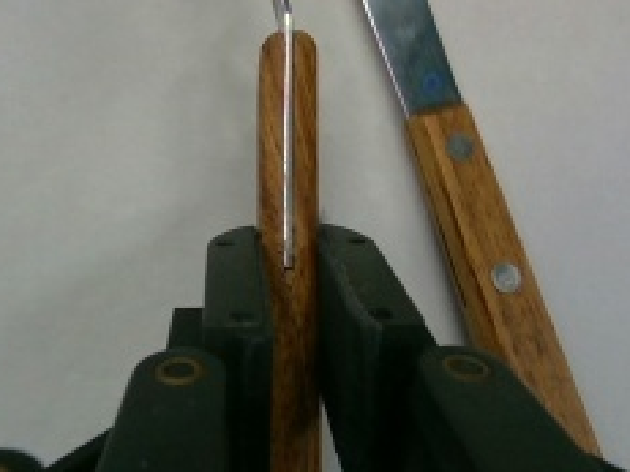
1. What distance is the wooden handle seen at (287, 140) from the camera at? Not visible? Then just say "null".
About 0.089m
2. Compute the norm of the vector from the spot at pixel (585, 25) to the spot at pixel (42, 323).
About 0.138m
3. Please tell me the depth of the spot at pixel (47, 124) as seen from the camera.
About 0.118m
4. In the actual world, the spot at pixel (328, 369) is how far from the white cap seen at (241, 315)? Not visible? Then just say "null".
null
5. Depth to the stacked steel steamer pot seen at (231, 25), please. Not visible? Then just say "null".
null
